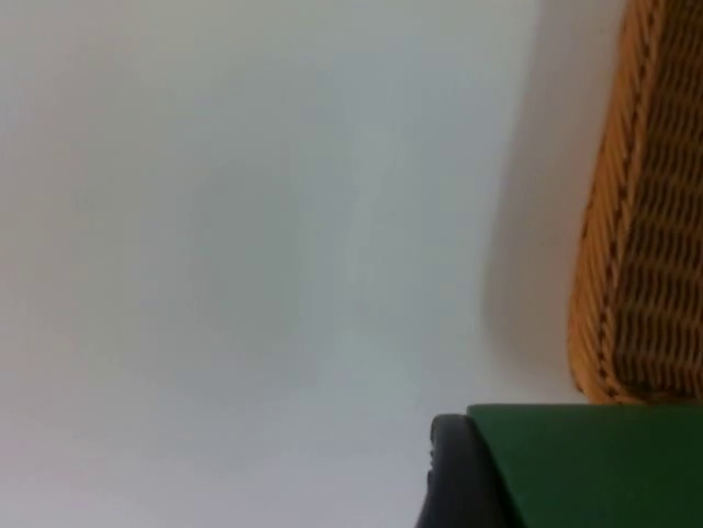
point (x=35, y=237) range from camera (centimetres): 30
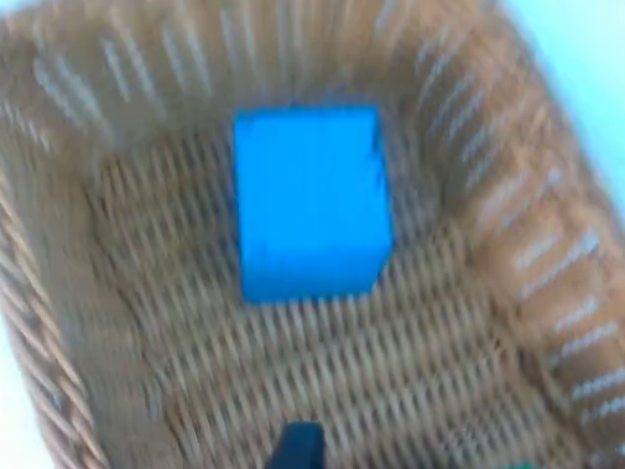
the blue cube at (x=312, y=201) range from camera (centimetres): 25
